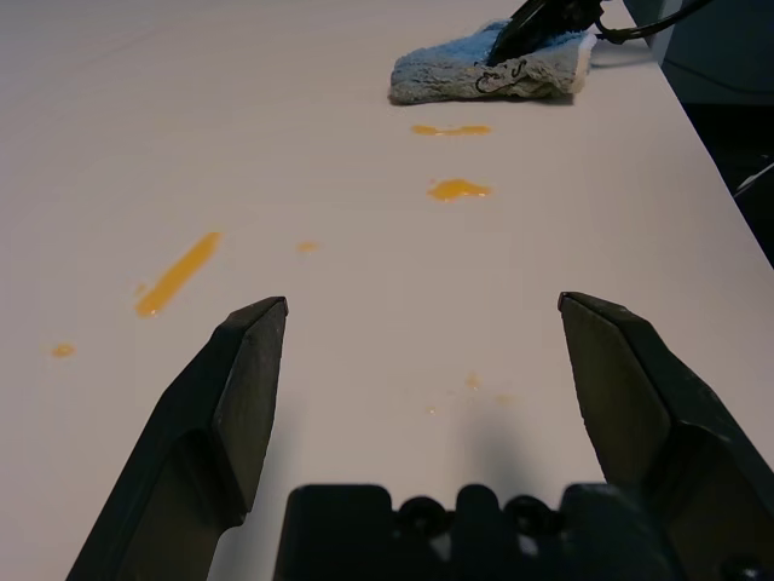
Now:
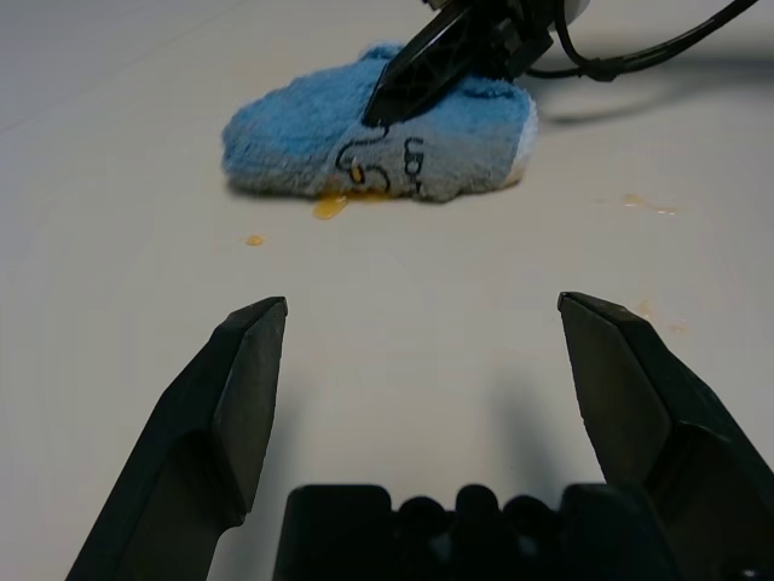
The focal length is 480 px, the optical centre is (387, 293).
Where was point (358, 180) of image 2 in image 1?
moved
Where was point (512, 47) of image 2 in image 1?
moved
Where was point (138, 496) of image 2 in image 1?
on the gripper
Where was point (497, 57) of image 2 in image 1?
moved
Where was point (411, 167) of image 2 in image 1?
moved
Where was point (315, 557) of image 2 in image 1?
on the gripper
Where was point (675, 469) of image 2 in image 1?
on the gripper
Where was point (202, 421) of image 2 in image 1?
on the gripper
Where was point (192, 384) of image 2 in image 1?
on the gripper
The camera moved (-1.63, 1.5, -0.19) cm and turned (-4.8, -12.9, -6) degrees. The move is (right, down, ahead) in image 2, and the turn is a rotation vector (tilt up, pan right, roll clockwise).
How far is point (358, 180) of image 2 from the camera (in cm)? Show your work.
Match in image 1: it moved, so can't triangulate
Depth: about 25.0 cm
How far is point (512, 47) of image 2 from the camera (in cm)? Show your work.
Match in image 1: it moved, so can't triangulate
Depth: about 24.9 cm
